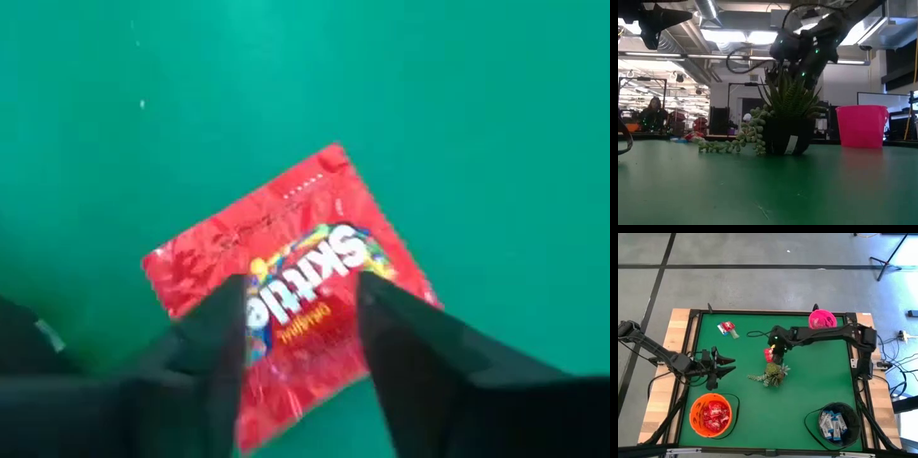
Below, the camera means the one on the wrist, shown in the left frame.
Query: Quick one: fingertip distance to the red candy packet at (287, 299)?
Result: The red candy packet at (287, 299) lies roughly 0.003 m from the fingertips.
